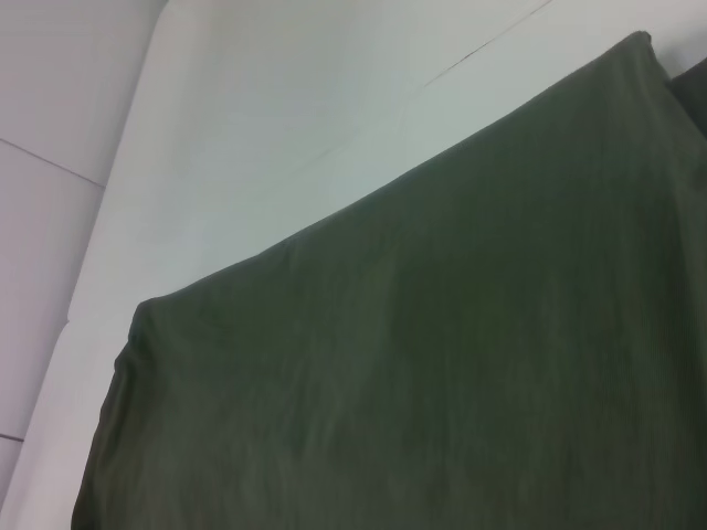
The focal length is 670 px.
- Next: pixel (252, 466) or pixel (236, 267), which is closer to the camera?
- pixel (252, 466)
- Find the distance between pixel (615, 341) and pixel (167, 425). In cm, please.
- 37.4 cm
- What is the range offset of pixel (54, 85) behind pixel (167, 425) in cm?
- 49.6 cm
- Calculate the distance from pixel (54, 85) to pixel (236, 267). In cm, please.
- 65.4 cm
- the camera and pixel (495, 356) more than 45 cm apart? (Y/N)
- N
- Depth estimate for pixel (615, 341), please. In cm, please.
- 25.2 cm
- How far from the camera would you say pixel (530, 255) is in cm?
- 30.2 cm
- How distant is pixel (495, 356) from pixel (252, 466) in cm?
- 19.2 cm
